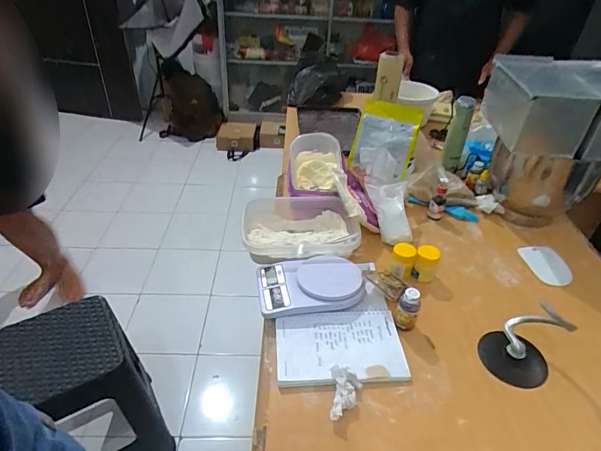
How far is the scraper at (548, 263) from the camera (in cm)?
86.1
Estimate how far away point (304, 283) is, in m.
0.735
